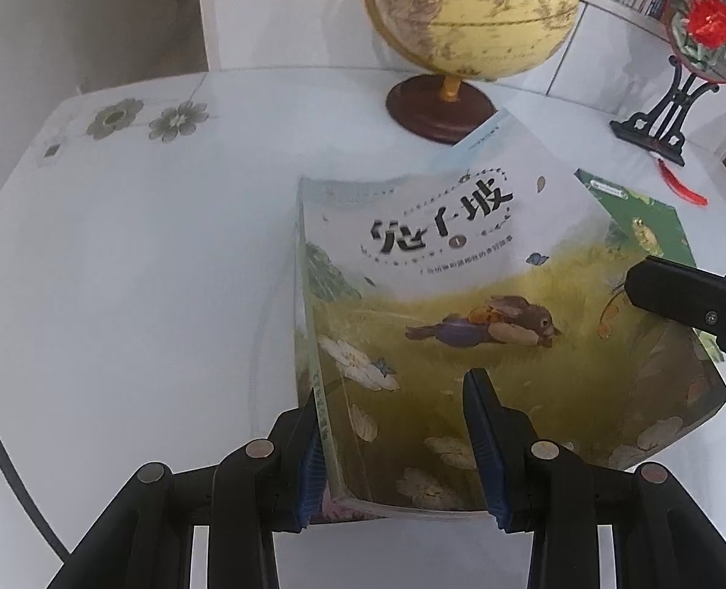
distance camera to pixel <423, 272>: 18.7 centimeters
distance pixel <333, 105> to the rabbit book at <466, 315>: 33.2 centimeters
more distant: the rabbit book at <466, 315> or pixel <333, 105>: pixel <333, 105>
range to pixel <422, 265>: 18.9 centimeters
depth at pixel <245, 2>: 34.1 centimeters
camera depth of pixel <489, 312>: 16.6 centimeters
